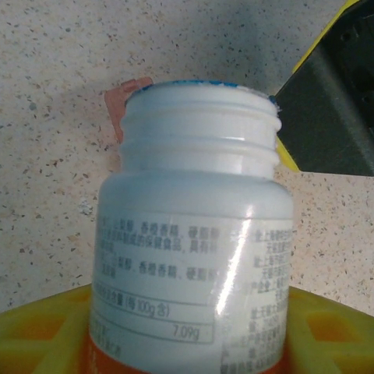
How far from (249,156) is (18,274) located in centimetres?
14.9

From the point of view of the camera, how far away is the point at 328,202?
0.228 meters

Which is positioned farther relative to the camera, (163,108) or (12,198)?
(12,198)

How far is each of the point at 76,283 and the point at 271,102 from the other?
14.5 centimetres

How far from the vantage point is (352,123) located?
121 mm

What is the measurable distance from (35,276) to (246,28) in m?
0.240

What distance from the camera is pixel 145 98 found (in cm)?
6.2

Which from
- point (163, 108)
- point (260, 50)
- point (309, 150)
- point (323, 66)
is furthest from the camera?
point (260, 50)

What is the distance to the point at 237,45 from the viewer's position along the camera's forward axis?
0.244 metres

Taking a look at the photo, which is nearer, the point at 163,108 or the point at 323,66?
the point at 163,108

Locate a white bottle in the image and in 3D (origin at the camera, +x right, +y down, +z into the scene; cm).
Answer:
[196, 179], at (0.2, -0.1, 5.7)

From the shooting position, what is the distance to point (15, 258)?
15.8cm

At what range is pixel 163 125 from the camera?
0.060 meters

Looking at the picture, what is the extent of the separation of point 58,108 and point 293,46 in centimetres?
20.1

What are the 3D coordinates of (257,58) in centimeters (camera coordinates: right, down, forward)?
(5.7, -10.4, 24.6)

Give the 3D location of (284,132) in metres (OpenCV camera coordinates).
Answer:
(0.045, -0.026, 0.143)

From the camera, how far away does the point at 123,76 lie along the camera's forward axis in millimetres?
206

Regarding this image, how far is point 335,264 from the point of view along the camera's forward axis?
8.50 inches
